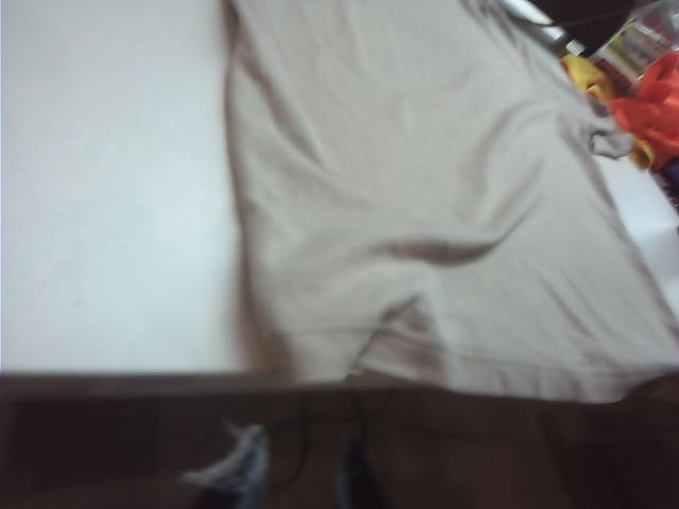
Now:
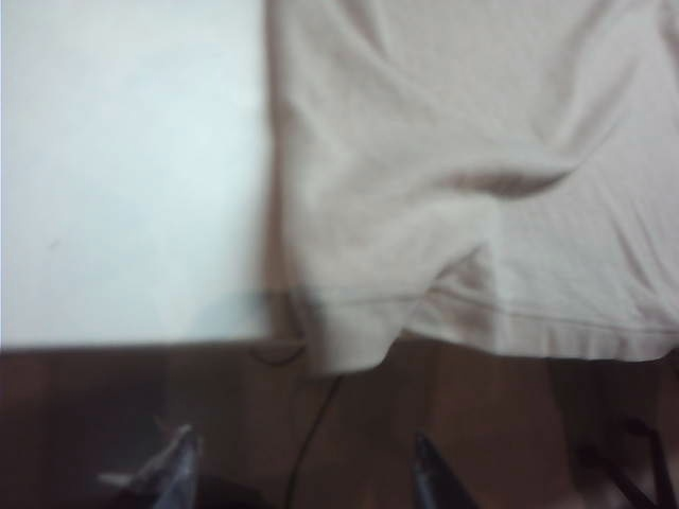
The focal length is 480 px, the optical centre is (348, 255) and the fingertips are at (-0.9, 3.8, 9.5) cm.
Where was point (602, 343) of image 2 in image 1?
[554, 384]
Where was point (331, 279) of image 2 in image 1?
[292, 316]
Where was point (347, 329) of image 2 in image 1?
[308, 351]
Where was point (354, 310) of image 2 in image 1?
[313, 337]
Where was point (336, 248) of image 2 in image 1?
[295, 295]
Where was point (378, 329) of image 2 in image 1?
[335, 352]
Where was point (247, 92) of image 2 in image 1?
[219, 197]
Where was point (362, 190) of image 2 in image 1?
[312, 255]
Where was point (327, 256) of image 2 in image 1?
[287, 300]
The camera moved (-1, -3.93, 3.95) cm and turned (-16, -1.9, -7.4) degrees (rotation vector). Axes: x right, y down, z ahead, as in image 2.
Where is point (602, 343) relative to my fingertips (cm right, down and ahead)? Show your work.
In image 1: (554, 384)
Lens distortion: small
Corrected for the turn = (554, 384) rotated by (16, 1.9, 7.4) degrees = (555, 274)
Disparity in y = 274 − 343 = -69 px
Pixels from centre = 274 − 255 = 19 px
Depth = (focal length × move down − pixels from centre × move ahead) / disparity = (480 × (-3.93) − 19 × 3.95) / (-69) = (-1886.4 − 75.05) / (-69) = -1961.45 / (-69) = 28.4 cm
Right of the camera ≈ 14.9 cm
Down from the camera ≈ 5.1 cm
From the fingertips = (right, down, depth) − fingertips = (14.9, 5.1, 28.4) − (-0.9, 3.8, 9.5) = (15.8, 1.3, 18.9) cm
Between the fingers? no
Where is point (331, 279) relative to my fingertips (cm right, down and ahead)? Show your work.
In image 1: (292, 316)
Lens distortion: small
Corrected for the turn = (292, 316) rotated by (16, 1.9, 7.4) degrees = (309, 175)
Disparity in y = 175 − 279 = -104 px
Pixels from centre = 175 − 255 = -80 px
Depth = (focal length × move down − pixels from centre × move ahead) / disparity = (480 × (-3.93) − (-80) × 3.95) / (-104) = (-1886.4 − (-316)) / (-104) = -1570.4 / (-104) = 15.1 cm
Right of the camera = (x − centre x) × depth / focal length = (331 − 348) × 15.1 / 480 = -0.5 cm
Down from the camera = (y − centre y) × depth / focal length = (279 − 255) × 15.1 / 480 = 0.8 cm
From the fingertips = (right, down, depth) − fingertips = (-0.5, 0.8, 15.1) − (-0.9, 3.8, 9.5) = (0.4, -3.0, 5.6) cm
Between the fingers? no
